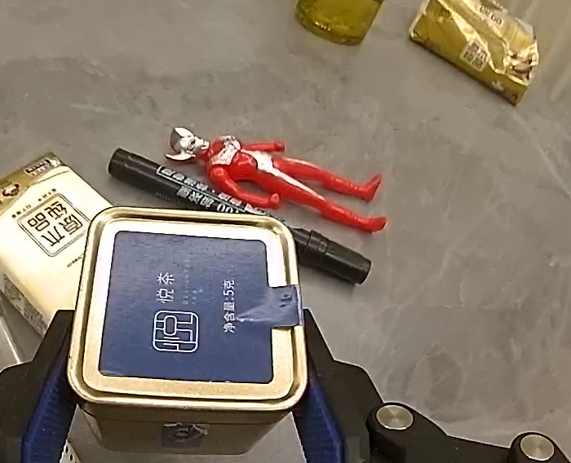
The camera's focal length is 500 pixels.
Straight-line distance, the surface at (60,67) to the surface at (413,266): 23.7 cm.
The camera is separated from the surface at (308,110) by 32.7 cm.
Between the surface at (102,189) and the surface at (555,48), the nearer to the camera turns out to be the surface at (102,189).
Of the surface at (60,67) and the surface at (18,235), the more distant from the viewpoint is the surface at (60,67).
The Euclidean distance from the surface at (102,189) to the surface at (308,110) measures 15.5 cm.
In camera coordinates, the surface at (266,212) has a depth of 25.3 cm.
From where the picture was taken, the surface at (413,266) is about 27.0 cm away.
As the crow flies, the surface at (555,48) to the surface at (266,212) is 167.7 cm.
